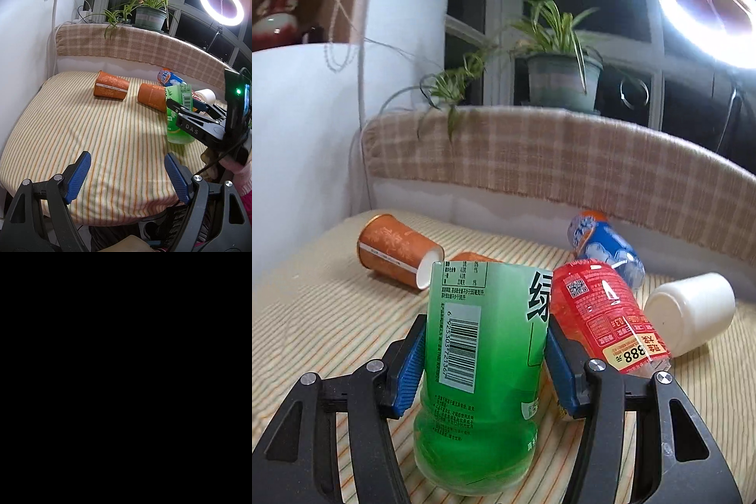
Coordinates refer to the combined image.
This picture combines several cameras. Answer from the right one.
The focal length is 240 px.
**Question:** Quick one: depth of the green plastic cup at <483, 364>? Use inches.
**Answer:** About 3.3 in

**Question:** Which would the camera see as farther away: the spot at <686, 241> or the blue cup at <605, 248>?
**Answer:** The spot at <686, 241>

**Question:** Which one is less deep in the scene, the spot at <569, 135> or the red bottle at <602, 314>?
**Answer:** The red bottle at <602, 314>

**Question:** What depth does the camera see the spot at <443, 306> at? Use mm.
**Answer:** About 95 mm

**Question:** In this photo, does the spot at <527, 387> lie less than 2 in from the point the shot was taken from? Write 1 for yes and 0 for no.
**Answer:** 0

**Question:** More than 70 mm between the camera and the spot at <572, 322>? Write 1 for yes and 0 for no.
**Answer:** 1

